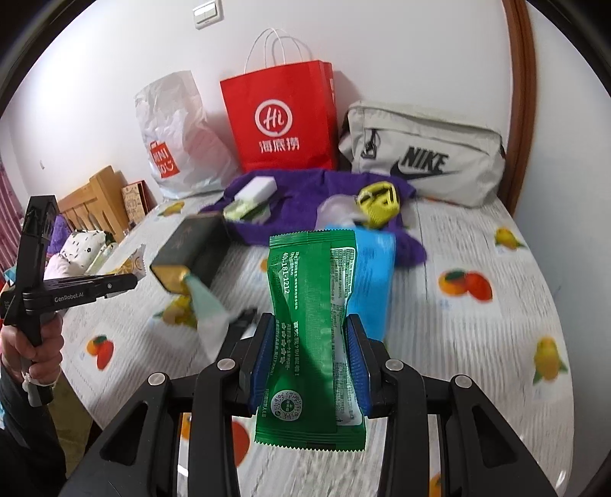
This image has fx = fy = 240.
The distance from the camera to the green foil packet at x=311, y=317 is 114mm.
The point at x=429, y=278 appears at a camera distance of 279mm.
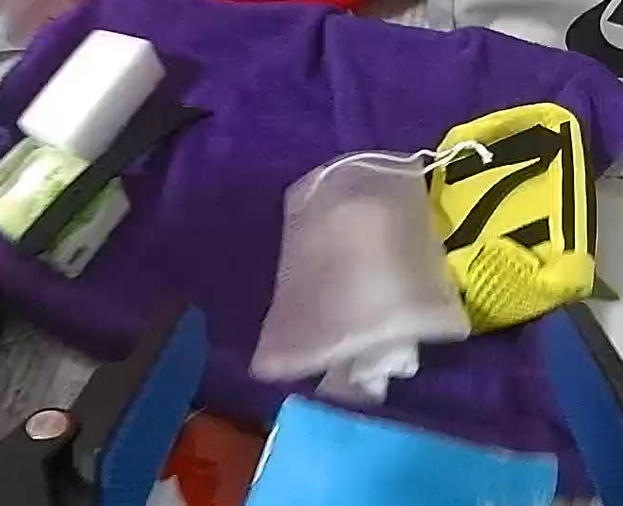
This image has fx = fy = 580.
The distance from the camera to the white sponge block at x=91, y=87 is 305mm.
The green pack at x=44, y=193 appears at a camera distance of 277mm.
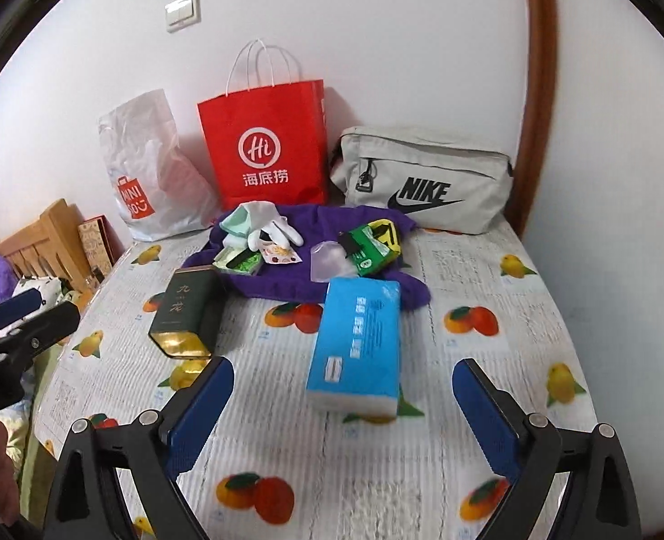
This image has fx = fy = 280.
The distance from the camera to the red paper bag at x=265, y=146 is 485mm.
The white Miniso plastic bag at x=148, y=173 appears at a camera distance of 430mm.
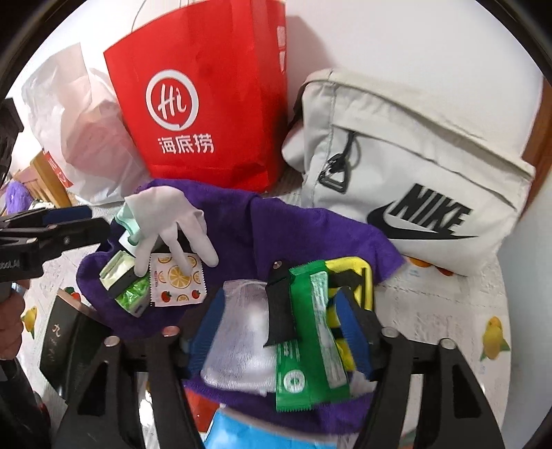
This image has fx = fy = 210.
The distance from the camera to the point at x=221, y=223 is 256mm.
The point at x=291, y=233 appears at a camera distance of 227mm.
